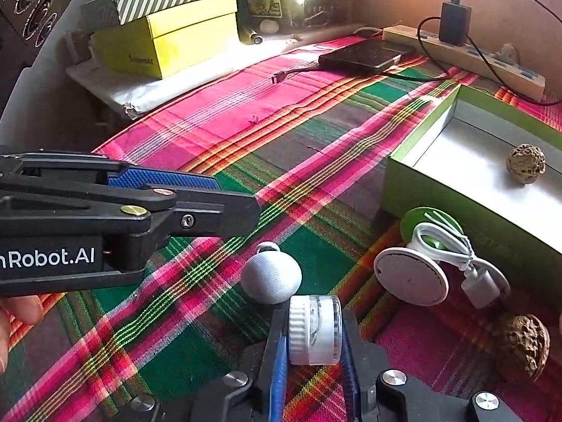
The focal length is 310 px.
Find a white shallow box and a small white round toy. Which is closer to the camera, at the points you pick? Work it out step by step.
White shallow box: pixel (541, 229), depth: about 15.7 cm
Small white round toy: pixel (269, 274), depth: about 12.1 cm
Compare the depths: 12.1 < 15.7
Answer: small white round toy
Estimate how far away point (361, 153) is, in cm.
20.3
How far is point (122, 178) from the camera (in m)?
0.12
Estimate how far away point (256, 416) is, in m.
0.07
